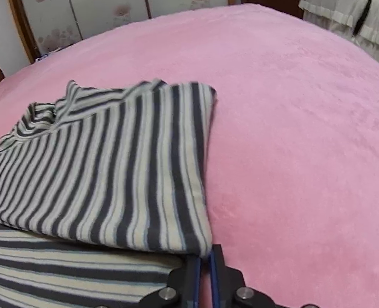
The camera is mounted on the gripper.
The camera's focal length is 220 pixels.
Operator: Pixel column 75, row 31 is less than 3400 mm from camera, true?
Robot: yes
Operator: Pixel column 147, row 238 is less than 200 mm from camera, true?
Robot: yes
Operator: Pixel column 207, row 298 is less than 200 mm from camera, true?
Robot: yes
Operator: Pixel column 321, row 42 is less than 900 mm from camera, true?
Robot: yes
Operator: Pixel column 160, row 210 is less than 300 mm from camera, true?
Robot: yes
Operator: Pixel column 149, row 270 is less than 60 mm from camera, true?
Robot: no
